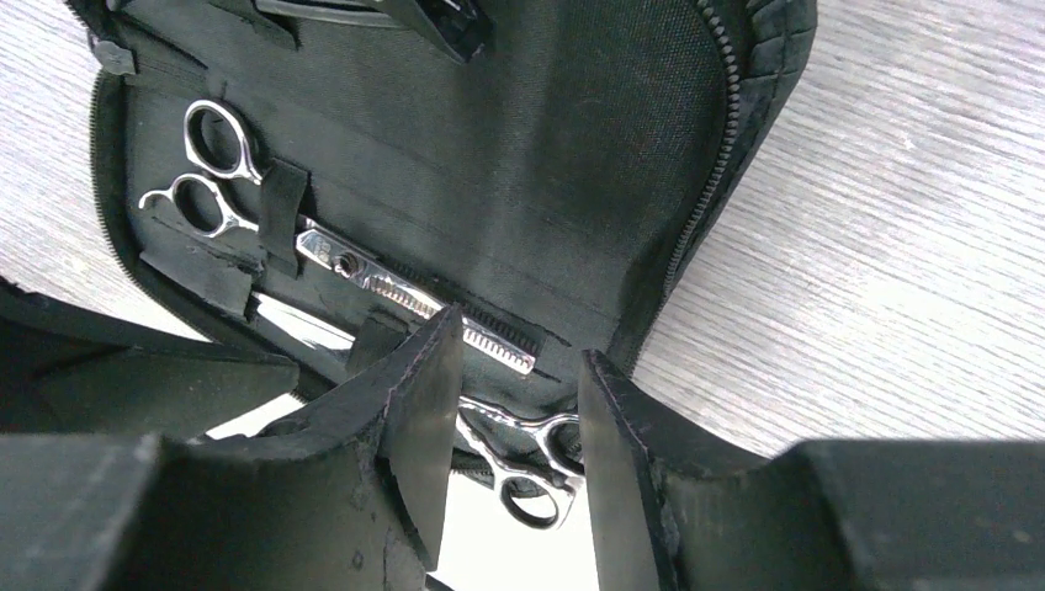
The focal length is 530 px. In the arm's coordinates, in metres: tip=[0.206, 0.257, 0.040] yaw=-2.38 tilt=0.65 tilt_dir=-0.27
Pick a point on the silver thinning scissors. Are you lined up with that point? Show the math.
Silver thinning scissors: pixel (197, 153)
Where the gripper would land if lowered vertically: (542, 327)
Error right in the picture ≈ -0.123 m
Error up in the picture ≈ 0.051 m
Picture right, in the arm's axes = (cos(yaw), sin(yaw)) = (cos(-2.38), sin(-2.38)) = (-0.724, -0.690)
Picture up, in the arm's axes = (-sin(yaw), cos(yaw)) = (0.690, -0.724)
Move = error right × picture right + error up × picture up = -0.123 × (-0.724, -0.690) + 0.051 × (0.690, -0.724) = (0.124, 0.048) m
Target = tip + move = (0.206, 0.257) + (0.124, 0.048) = (0.330, 0.305) m
Length of the move = √(0.124² + 0.048²) = 0.133 m
Lined up (within 0.02 m)? 0.133 ≥ 0.02, so no
